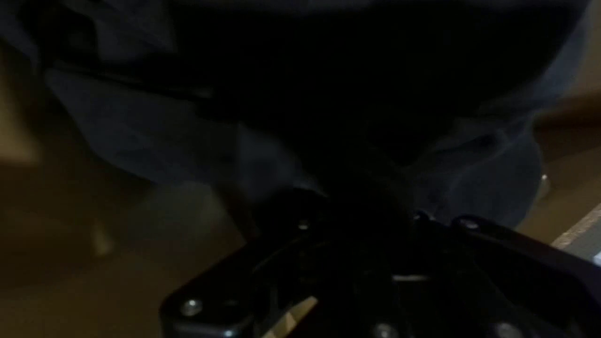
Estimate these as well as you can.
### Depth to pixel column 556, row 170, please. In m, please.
Estimated at 0.318 metres.

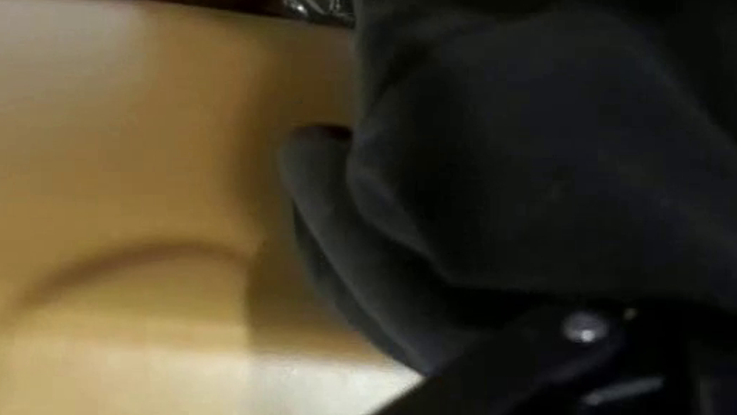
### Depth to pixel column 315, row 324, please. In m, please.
Estimated at 0.603 metres.

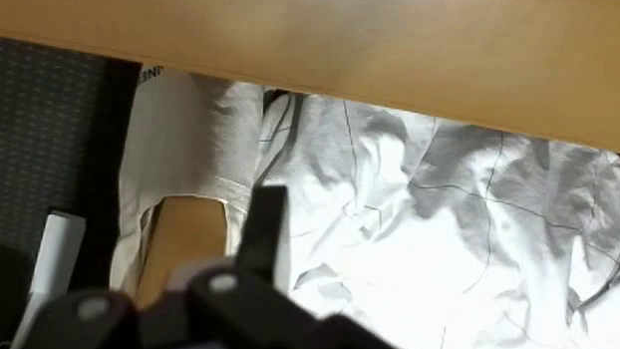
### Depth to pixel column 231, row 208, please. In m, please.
Estimated at 0.695 metres.

